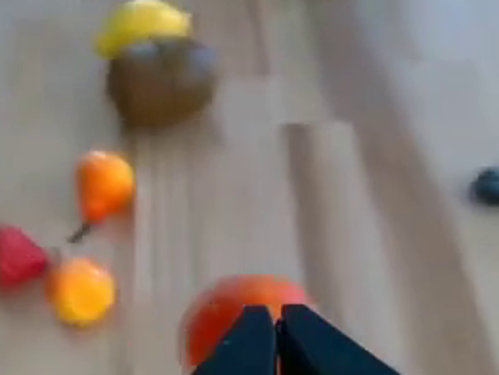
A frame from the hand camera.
Would the orange fruit at <79, 280> survive a crop that discards the right half of the image?
Answer: yes
Scanning the photo from its right edge to its left, does the centre come after or before the yellow fruit at <146, 18>?
Answer: before
A crop window starts centred on the image; to move it farther from the orange fruit at <79, 280>, should it slide left or right?
Answer: right
If the yellow fruit at <146, 18> were shoved to the left across the picture, would it head toward the middle or the edge?
Answer: the edge
